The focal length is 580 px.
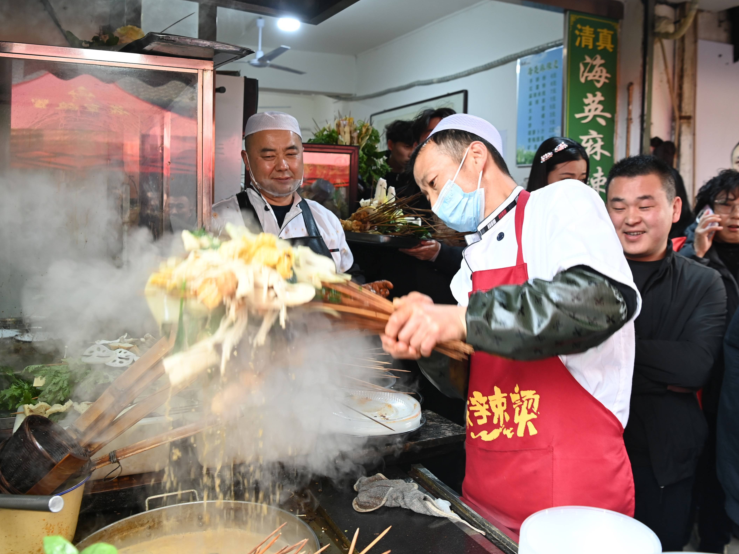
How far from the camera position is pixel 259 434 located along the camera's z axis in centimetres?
190

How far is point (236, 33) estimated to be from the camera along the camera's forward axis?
8478 millimetres

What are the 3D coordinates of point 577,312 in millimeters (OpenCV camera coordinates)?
(511, 87, 1417)

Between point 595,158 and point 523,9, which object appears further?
point 523,9

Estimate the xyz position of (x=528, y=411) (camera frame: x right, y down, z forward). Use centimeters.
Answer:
(50, 42, 181)

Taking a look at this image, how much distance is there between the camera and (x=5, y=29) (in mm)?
3099

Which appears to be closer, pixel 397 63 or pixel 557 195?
pixel 557 195

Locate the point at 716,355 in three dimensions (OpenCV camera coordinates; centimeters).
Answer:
(148, 34, 247)

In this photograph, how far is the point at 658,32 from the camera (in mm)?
4758

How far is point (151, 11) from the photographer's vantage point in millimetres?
3820

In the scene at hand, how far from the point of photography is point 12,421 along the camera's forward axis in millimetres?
2244

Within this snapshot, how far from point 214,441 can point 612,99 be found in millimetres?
4403

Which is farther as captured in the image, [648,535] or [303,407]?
[303,407]

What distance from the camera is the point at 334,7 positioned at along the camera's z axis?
2734 mm

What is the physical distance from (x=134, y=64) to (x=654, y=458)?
272 centimetres

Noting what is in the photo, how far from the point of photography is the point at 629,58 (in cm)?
486

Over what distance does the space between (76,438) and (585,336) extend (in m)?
1.34

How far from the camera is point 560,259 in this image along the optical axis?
5.13 ft

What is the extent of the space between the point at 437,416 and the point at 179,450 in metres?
1.16

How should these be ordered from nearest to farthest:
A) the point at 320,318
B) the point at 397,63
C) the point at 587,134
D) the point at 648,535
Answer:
the point at 648,535, the point at 320,318, the point at 587,134, the point at 397,63

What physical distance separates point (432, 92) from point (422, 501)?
7.26m

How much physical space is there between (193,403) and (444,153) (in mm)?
1297

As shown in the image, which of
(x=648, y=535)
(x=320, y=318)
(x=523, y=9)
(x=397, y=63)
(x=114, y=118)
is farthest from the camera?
(x=397, y=63)
